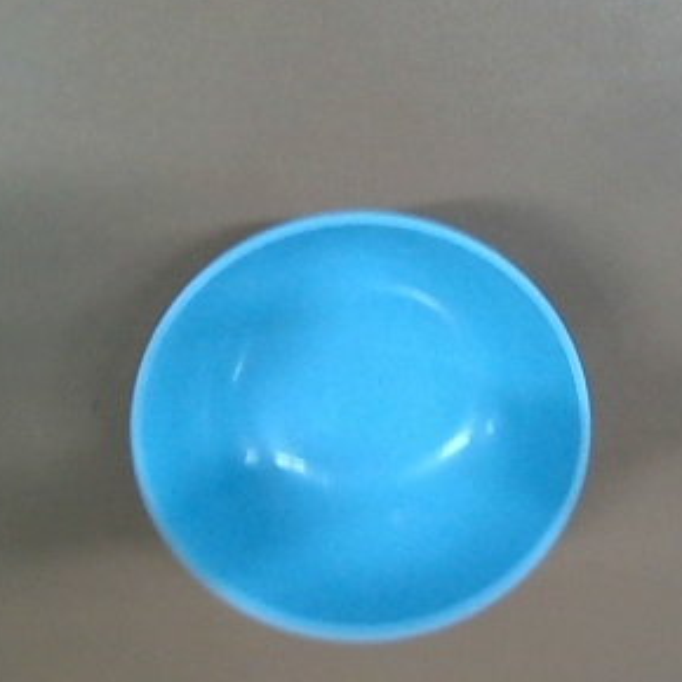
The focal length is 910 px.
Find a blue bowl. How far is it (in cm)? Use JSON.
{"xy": [365, 415], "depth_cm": 31.9}
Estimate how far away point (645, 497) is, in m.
0.346
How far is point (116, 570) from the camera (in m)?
0.340
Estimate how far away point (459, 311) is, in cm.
30.2
